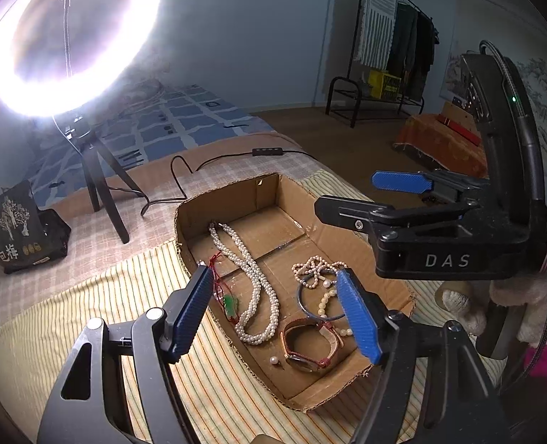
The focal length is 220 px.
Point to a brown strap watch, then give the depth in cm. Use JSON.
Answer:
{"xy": [308, 349], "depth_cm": 20.5}

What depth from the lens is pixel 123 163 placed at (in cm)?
47.2

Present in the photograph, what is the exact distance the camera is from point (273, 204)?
1.167ft

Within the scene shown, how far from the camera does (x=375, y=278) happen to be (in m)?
0.238

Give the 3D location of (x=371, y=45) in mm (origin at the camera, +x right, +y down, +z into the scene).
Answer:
(829, -1464, 1266)

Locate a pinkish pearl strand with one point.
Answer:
[313,270]

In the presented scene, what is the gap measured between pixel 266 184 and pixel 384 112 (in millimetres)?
2593

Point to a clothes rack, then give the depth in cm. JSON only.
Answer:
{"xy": [390, 52], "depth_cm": 142.4}

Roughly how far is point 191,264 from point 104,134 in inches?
30.71

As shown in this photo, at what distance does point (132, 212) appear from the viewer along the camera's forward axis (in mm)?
337

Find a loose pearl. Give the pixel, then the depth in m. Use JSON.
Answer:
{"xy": [274, 361], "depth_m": 0.194}

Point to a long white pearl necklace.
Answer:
[257,292]

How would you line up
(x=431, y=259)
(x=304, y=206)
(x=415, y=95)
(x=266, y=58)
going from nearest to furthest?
(x=431, y=259), (x=304, y=206), (x=266, y=58), (x=415, y=95)

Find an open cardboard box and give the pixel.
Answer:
[348, 234]

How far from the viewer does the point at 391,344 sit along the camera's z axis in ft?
0.213

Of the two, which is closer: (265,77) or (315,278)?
(315,278)

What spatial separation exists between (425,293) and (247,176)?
0.378m

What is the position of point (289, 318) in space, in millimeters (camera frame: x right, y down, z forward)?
(18, 109, 231)

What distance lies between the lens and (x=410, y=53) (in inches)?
50.41

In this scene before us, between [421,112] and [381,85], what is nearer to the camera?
[381,85]

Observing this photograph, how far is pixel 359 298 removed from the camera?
0.092 metres

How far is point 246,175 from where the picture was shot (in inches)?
16.79

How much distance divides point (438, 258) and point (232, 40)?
1.765m
